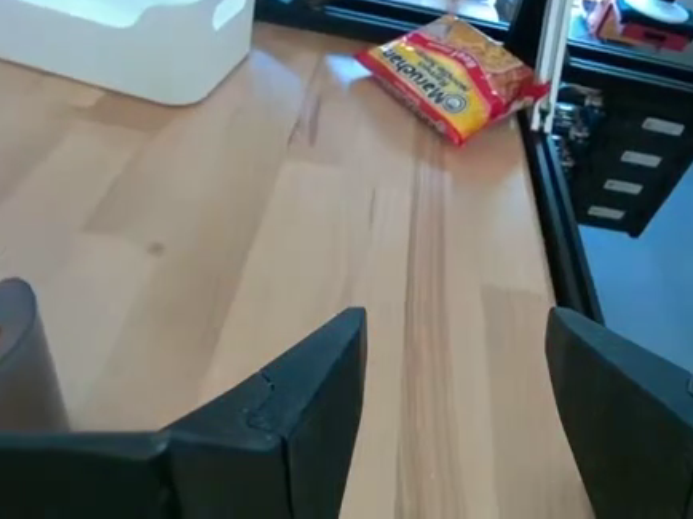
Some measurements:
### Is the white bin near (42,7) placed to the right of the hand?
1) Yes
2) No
2) No

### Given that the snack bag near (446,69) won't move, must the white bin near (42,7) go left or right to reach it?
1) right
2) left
1) right

